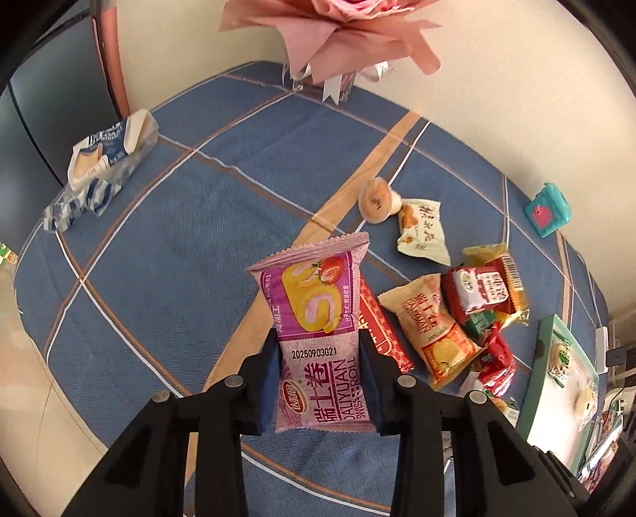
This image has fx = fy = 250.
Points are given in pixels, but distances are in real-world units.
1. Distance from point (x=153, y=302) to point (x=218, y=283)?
About 7 centimetres
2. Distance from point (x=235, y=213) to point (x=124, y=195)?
About 16 centimetres
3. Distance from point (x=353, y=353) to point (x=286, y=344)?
About 3 centimetres
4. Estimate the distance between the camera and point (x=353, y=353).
About 10 centimetres
